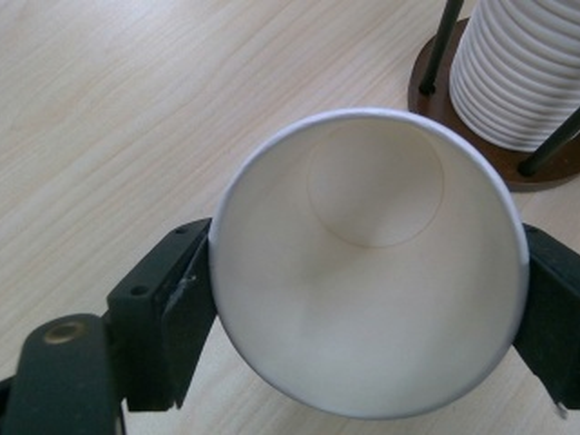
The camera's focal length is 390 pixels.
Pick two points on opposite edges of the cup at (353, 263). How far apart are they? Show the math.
Actual size ~ 6.4 cm
Opposite edges: (211, 263), (526, 263)
Size in the image = 526 - 211 = 315 px
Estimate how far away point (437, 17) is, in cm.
23.5
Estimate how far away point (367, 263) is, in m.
0.123
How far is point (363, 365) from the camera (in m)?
0.092
